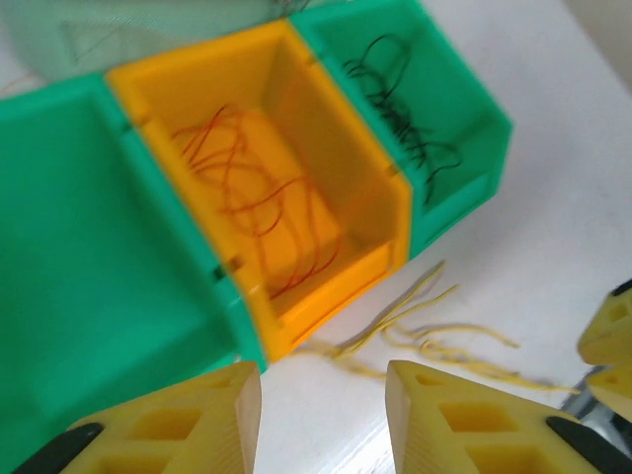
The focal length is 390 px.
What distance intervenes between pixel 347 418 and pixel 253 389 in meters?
0.200

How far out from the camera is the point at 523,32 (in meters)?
0.483

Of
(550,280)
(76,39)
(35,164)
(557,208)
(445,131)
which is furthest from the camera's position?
(557,208)

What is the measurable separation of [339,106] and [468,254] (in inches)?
7.21

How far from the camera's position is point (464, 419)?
7.1 centimetres

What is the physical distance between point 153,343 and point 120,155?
0.111 meters

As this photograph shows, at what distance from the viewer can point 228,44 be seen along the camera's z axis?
0.755ft

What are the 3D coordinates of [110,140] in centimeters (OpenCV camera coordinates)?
(-11.3, -5.2, 21.1)

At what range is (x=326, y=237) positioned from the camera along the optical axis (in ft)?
0.963

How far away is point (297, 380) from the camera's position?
10.21 inches

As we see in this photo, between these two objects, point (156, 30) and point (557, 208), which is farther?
point (557, 208)

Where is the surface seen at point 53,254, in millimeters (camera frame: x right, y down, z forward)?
(-158, 11, 231)

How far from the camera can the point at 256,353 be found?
21.1 cm

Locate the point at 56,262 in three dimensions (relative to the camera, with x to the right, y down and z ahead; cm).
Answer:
(-15.6, 1.5, 23.1)

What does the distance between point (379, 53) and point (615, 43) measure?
0.453 metres

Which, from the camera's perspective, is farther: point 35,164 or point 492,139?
point 492,139

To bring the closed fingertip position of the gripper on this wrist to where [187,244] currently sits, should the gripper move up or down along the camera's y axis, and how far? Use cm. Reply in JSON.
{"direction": "up", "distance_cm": 3.1}

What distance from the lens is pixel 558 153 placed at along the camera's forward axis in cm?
42.9

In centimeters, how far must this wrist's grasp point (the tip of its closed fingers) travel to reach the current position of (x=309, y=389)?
18.0

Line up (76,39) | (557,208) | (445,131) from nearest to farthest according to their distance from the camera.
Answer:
(76,39), (445,131), (557,208)

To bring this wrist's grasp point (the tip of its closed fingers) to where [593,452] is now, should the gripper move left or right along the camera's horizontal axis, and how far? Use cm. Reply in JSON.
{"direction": "right", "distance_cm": 3.8}

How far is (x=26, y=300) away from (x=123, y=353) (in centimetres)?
6.2

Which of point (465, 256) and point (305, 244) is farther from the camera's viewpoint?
point (465, 256)

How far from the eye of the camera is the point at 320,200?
302 mm

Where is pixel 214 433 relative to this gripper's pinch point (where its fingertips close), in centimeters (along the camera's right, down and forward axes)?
(-1.8, -0.4, -3.3)

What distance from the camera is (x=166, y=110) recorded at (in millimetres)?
240

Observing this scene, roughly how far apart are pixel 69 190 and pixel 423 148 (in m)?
0.281
